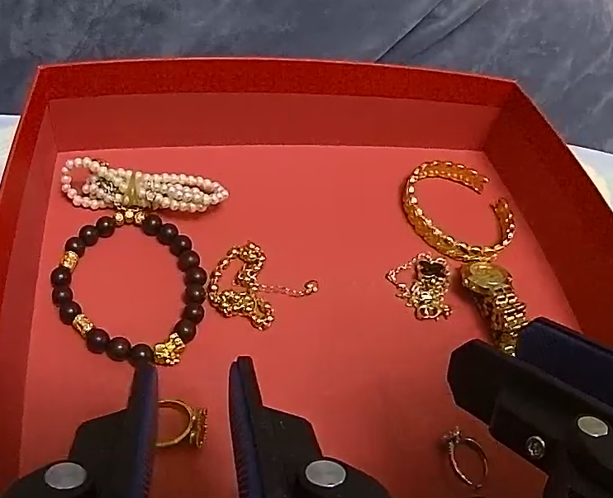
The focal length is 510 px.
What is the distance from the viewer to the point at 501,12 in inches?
26.72

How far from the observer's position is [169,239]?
198mm

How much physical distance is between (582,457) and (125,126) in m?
0.22

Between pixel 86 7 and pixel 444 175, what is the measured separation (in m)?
0.51

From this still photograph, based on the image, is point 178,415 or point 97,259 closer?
point 178,415

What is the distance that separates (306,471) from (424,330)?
13.3cm

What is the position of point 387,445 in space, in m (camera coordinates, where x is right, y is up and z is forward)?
(0.030, -0.067, 0.168)

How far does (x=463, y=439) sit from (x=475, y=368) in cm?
6.3

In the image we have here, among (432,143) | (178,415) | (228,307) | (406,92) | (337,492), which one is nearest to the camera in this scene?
(337,492)

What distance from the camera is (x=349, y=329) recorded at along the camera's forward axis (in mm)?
195

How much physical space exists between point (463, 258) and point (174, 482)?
154 millimetres

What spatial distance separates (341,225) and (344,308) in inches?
1.66

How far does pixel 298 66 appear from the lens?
22.0 cm

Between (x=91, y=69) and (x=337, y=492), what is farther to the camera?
(x=91, y=69)

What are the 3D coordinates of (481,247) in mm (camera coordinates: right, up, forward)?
(80, 1, 224)

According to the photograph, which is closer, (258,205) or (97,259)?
(97,259)

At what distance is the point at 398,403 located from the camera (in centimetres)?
17.9

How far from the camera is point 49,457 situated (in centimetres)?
13.7

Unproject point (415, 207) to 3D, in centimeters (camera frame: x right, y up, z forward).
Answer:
(5.1, 1.9, 23.3)

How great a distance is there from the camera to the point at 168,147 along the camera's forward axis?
9.18 inches

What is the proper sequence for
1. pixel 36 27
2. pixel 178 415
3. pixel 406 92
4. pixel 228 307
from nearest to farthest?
pixel 178 415 < pixel 228 307 < pixel 406 92 < pixel 36 27

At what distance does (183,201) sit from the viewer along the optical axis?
0.670 feet

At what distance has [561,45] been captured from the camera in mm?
727
